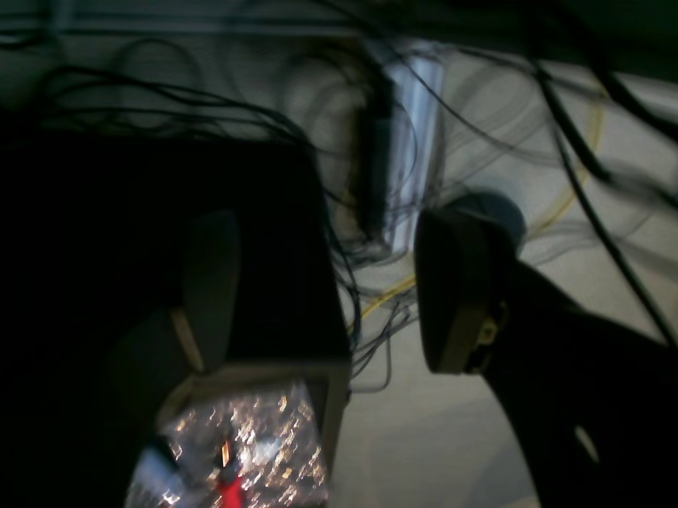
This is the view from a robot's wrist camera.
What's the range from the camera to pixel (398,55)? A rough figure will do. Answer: 12 in from the camera.
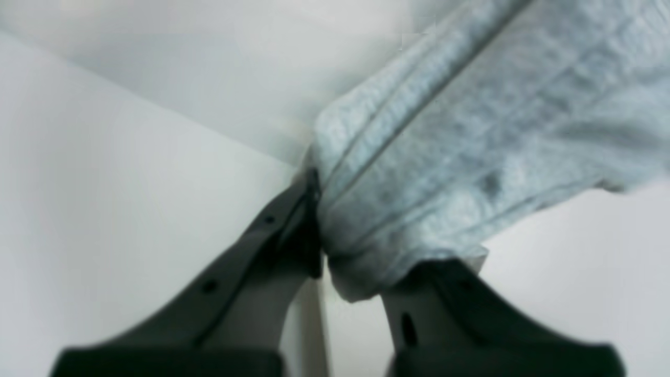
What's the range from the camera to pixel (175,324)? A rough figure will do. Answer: 2 in from the camera.
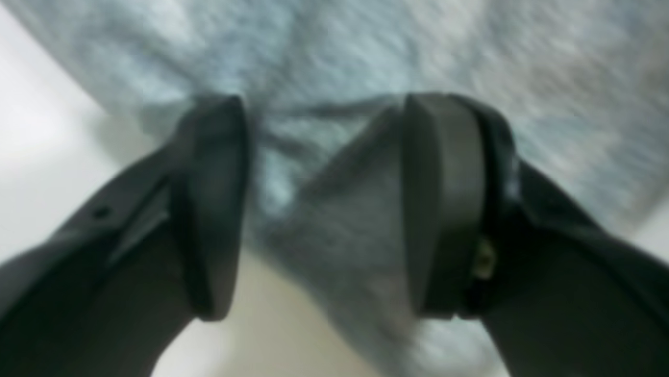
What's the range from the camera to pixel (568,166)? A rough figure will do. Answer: 5 in from the camera.
